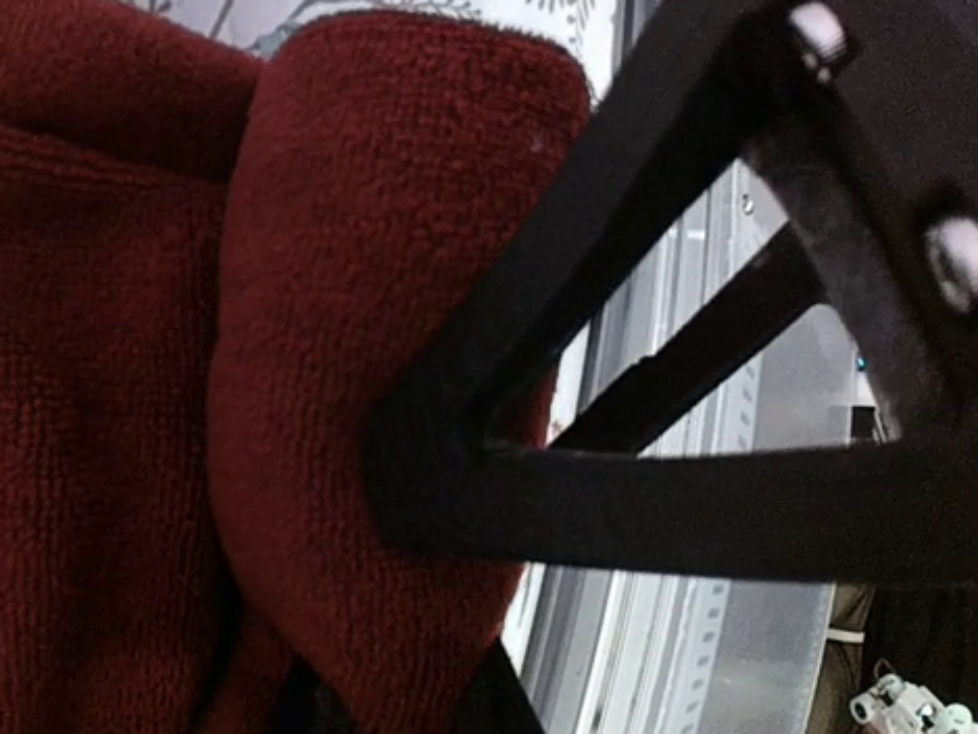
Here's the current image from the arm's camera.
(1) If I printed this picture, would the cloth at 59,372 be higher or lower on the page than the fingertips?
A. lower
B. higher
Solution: B.
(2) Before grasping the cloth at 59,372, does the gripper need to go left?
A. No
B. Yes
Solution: B.
